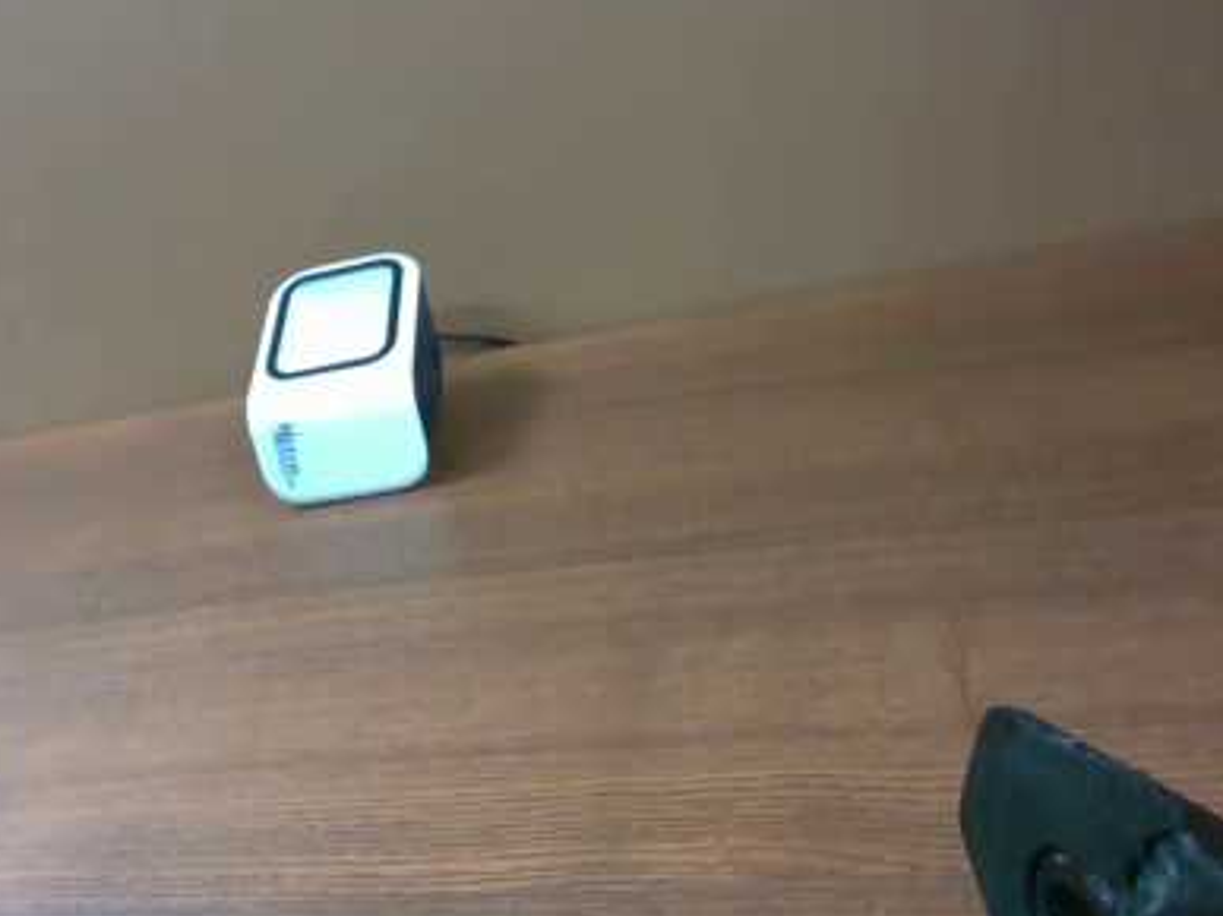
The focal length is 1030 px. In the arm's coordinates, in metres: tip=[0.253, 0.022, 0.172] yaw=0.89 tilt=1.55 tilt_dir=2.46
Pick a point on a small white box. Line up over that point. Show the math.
Small white box: pixel (342, 383)
Going straight down, the gripper lands: below the image
Offset right in the image: about -0.098 m
Offset up in the image: about 0.384 m
Image right, in the arm's axes = (cos(yaw), sin(yaw)) = (cos(0.89), sin(0.89)) = (0.629, 0.777)
Image up, in the arm's axes = (-sin(yaw), cos(yaw)) = (-0.777, 0.629)
Move = offset right * image right + offset up * image up = -0.098 * (0.629, 0.777) + 0.384 * (-0.777, 0.629) = (-0.360, 0.165) m
Goal = tip + move = (0.253, 0.022) + (-0.360, 0.165) = (-0.107, 0.187) m
Length of the move = sqrt((-0.360)^2 + 0.165^2) = 0.396 m
Already lined up (within 0.02 m)? 0.396 >= 0.02, so no
